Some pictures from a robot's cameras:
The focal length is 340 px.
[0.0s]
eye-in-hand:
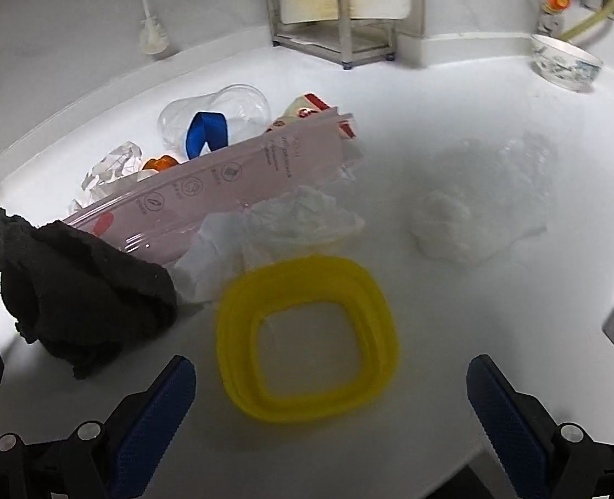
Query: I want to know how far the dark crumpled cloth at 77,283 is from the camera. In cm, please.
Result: about 11.6 centimeters
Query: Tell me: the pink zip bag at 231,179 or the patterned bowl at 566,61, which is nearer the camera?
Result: the pink zip bag
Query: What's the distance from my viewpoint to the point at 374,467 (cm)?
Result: about 10.8 centimeters
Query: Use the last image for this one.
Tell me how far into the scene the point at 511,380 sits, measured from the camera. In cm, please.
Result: about 12.0 centimeters
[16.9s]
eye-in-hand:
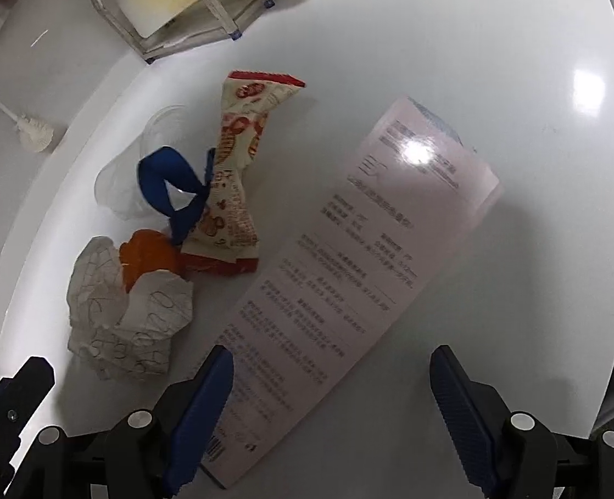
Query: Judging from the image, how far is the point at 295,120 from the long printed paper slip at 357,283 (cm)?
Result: about 12.1 centimeters
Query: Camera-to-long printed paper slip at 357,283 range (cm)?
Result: about 14.1 centimeters
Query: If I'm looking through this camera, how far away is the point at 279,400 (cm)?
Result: about 13.6 centimeters
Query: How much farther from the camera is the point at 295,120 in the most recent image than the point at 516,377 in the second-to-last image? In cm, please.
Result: 8.7 centimeters
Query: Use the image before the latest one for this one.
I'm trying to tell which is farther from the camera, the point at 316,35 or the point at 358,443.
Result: the point at 316,35
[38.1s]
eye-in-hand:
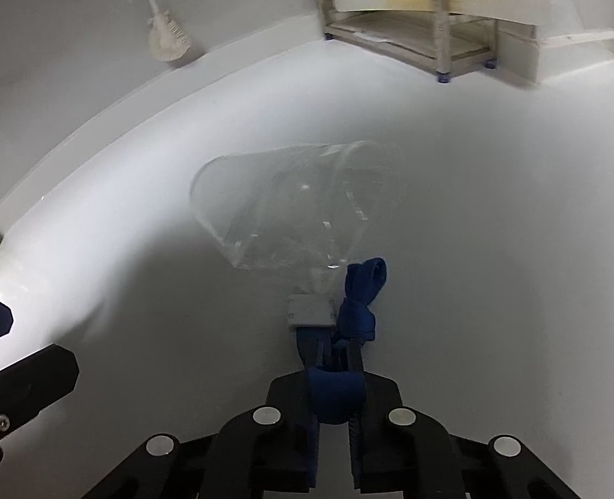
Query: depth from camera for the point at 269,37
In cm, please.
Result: about 36.5 centimeters
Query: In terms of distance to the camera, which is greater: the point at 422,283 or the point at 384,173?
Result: the point at 384,173
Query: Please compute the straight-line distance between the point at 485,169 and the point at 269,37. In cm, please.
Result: about 32.6 centimeters
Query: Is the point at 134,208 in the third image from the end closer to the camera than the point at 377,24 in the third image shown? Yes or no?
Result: yes
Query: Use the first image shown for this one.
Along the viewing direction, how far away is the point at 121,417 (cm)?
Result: about 7.2 centimeters
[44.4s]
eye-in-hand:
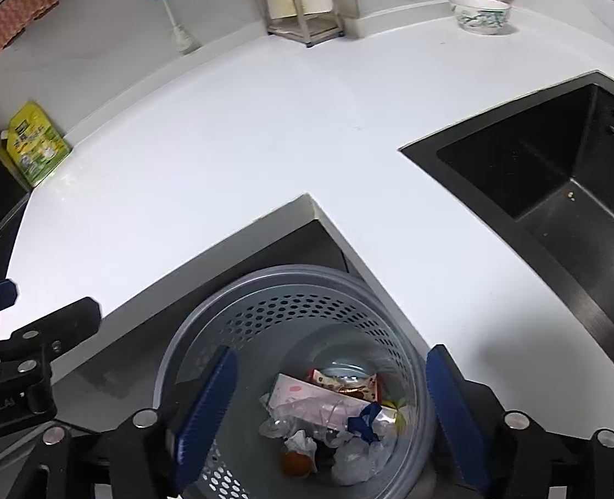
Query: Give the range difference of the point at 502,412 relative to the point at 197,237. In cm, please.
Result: about -22.7 centimeters
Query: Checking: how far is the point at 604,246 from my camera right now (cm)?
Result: about 37.0 centimeters
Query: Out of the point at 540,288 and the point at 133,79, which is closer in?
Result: the point at 540,288
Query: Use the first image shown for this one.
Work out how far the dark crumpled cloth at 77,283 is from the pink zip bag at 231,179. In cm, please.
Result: about 9.5 centimeters
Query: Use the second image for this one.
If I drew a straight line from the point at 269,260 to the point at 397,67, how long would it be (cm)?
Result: about 14.9 centimeters
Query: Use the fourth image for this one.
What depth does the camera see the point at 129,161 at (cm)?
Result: about 45.0 centimeters
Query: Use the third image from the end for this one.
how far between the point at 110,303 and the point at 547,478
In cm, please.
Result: about 18.1 centimeters
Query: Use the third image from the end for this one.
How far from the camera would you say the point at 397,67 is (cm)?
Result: about 19.3 centimeters
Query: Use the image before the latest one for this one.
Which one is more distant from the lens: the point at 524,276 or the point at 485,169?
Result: the point at 485,169
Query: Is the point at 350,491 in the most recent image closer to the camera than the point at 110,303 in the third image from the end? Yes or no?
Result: no
